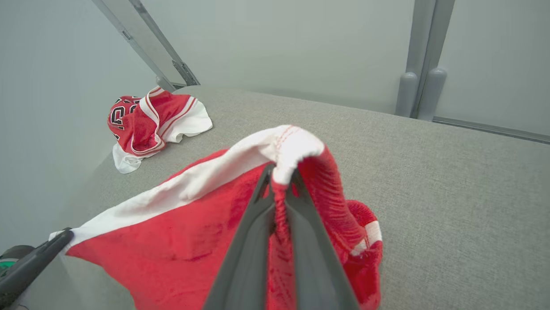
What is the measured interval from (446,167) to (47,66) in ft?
3.515

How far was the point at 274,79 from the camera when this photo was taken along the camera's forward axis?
78.3 cm

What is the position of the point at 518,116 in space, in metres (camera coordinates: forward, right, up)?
(0.484, 0.569, 0.090)

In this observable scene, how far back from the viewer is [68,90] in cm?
72.2

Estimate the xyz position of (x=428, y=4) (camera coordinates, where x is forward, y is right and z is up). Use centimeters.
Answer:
(39.9, 29.3, 28.8)

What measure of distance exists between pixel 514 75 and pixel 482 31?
4.91 inches

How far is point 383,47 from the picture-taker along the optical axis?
0.504m

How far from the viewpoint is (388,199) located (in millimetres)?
253

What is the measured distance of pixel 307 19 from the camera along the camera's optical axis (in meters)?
0.540

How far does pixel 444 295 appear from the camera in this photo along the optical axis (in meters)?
0.191

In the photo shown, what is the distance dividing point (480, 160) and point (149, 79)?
108.7 centimetres

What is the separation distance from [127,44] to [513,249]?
3.754 feet

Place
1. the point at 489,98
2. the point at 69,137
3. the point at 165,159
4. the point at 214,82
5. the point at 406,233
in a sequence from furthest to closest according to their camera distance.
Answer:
the point at 214,82 > the point at 69,137 > the point at 489,98 > the point at 165,159 > the point at 406,233

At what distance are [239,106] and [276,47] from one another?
0.316 meters

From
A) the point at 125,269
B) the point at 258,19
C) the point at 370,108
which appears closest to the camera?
the point at 125,269

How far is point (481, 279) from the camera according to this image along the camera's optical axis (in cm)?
18.9

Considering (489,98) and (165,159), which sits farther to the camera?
(489,98)

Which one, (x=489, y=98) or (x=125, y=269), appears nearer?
(x=125, y=269)

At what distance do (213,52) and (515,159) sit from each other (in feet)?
2.871

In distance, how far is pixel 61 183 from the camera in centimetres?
77.5

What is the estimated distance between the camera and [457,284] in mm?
192

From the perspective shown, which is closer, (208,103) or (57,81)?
(208,103)

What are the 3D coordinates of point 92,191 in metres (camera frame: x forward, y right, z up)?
(0.460, -0.397, -0.081)
